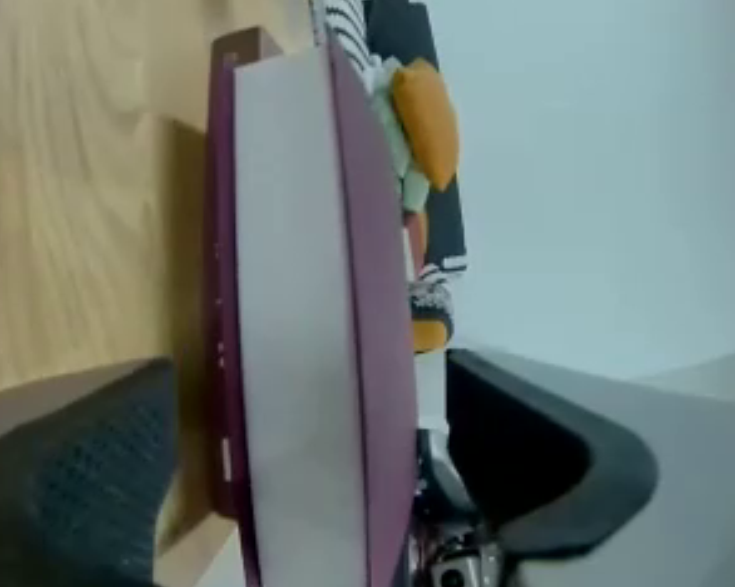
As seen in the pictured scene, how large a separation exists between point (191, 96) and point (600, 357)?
210.1 centimetres

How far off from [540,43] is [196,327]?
1903 mm

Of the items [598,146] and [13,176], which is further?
[598,146]

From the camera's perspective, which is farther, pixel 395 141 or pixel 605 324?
pixel 605 324

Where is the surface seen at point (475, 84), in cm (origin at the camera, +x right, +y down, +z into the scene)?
(51.8, -91.8, 151.9)

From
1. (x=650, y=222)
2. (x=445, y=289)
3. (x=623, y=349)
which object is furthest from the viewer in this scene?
(x=623, y=349)

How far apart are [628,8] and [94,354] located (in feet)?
7.274

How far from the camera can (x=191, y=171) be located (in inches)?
6.03

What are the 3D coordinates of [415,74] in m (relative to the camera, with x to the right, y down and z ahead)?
(0.156, -0.633, 0.984)

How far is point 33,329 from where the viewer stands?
0.280ft

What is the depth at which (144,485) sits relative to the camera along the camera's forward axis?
73mm

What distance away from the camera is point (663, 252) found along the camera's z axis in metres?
1.607

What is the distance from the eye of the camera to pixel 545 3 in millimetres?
1354

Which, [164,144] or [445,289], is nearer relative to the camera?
[164,144]

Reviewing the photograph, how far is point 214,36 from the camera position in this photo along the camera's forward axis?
0.164 m

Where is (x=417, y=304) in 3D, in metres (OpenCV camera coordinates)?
(0.158, 0.038, 1.224)

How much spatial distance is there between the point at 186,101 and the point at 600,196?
1.870 meters

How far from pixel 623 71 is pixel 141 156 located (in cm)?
203.1

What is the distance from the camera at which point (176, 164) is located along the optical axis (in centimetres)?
14.3

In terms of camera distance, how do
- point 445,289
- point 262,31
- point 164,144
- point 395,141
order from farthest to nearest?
point 445,289 > point 395,141 > point 262,31 > point 164,144

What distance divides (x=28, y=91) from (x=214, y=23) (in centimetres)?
13.1

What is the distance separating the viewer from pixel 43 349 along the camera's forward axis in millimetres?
89

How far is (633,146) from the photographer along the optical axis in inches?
58.72
